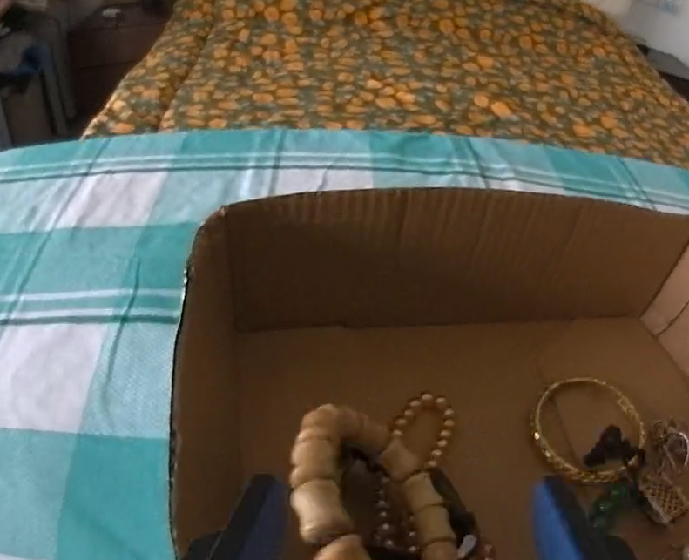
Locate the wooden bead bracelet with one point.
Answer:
(359,514)

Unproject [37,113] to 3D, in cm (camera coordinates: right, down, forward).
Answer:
(-116.5, -65.7, 173.9)

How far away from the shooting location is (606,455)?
0.812 ft

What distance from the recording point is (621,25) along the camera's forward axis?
76.77 inches

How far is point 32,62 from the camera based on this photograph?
161.5 centimetres

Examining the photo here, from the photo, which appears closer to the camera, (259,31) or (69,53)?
(259,31)

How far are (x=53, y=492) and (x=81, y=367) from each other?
78 millimetres

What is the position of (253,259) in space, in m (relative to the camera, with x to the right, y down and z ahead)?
(-0.045, -0.010, 0.261)

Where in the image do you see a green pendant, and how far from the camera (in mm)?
(606,509), 227 mm

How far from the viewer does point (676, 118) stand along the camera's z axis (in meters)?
1.409

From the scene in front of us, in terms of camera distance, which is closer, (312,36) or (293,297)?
(293,297)

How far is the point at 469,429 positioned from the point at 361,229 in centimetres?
11.5

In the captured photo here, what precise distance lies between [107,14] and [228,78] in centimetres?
102.8

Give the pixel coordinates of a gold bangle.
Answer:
(585,418)

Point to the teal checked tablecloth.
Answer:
[2,401]

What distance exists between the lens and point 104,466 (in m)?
0.239

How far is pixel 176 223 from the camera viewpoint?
38.1cm

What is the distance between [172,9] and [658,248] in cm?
214.1

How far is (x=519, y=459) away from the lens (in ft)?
0.827

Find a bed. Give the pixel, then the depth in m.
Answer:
(411, 52), 1.483 m

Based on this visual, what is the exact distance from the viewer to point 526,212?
26.3cm

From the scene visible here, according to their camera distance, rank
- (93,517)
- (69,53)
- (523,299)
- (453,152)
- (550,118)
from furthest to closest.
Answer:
(69,53)
(550,118)
(453,152)
(523,299)
(93,517)
